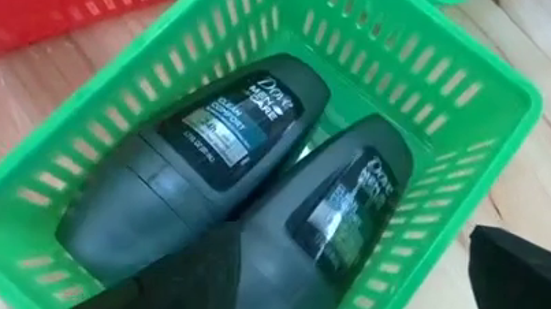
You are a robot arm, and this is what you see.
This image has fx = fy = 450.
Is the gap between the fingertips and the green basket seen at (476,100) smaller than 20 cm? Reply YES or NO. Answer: YES
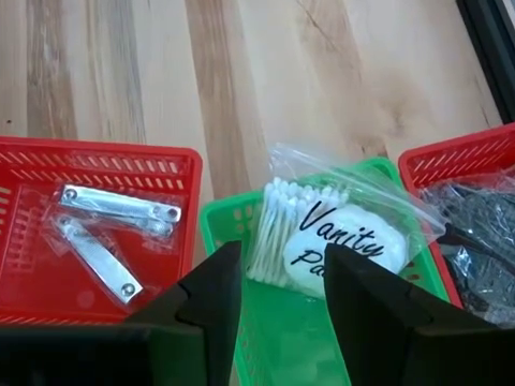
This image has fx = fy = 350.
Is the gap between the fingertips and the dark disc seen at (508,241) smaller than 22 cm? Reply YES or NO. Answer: YES
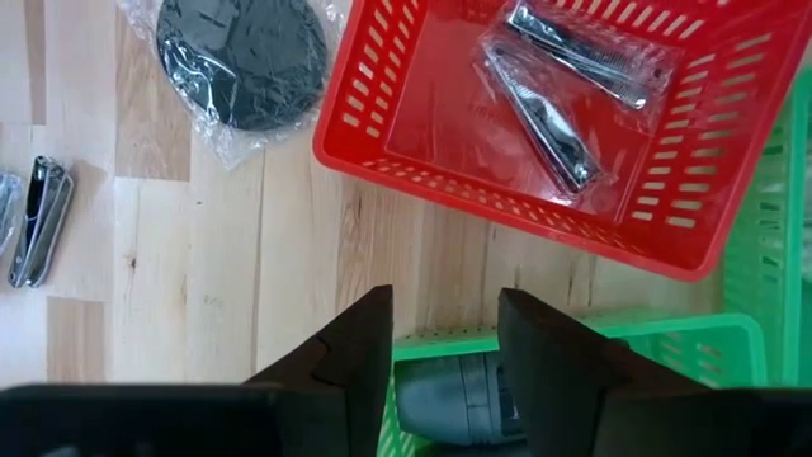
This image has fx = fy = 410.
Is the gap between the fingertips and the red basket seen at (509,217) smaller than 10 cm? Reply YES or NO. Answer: YES
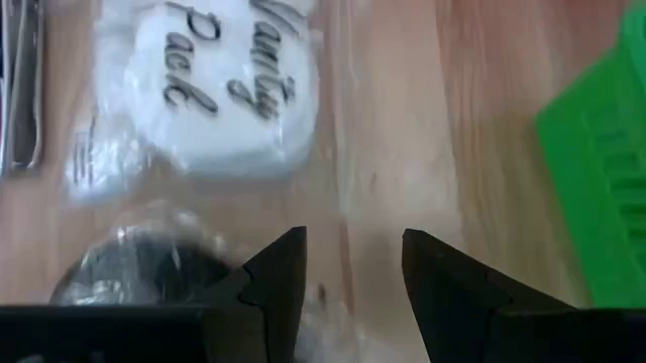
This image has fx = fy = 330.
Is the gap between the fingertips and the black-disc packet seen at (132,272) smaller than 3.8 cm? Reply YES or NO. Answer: NO
